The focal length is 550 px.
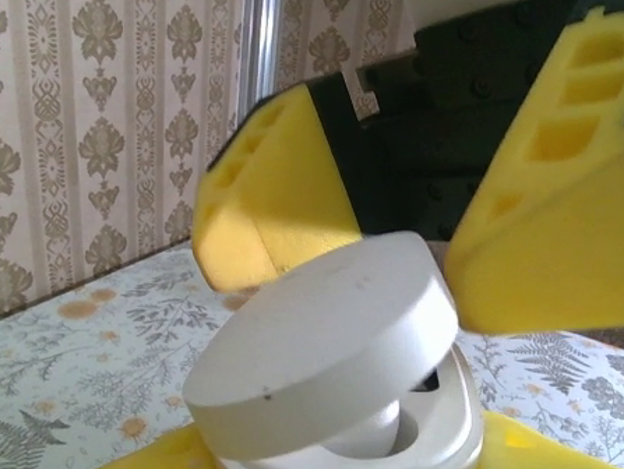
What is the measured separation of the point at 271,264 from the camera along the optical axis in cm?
15.1

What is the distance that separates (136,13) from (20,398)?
44.9 cm

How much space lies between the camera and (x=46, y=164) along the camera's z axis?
61.2cm

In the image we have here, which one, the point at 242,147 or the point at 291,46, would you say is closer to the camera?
the point at 242,147

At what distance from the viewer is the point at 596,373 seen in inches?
24.10

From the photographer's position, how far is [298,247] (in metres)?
0.16

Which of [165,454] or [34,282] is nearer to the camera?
[165,454]

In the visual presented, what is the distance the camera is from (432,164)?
173 mm

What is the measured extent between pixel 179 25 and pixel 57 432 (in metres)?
0.52

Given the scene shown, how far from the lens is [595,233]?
0.08 m

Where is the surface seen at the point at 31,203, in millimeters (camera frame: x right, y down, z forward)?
(-305, -34, 608)

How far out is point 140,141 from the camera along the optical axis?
726 millimetres

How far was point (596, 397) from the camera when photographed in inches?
22.35

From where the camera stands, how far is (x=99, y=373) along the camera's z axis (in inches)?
20.65

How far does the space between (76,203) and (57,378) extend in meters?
0.23

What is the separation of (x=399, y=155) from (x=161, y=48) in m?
0.62

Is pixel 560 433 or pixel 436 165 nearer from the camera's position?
pixel 436 165

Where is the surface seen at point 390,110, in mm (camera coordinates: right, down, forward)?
(27, -42, 185)

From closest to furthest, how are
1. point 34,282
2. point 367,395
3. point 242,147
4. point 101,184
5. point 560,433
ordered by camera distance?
point 367,395 → point 242,147 → point 560,433 → point 34,282 → point 101,184

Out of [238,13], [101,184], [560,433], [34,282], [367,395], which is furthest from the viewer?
[238,13]

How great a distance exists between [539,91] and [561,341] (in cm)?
66.3

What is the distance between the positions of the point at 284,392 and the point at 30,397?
504mm

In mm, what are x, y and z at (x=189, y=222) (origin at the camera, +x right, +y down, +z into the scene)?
(-190, -18, 860)
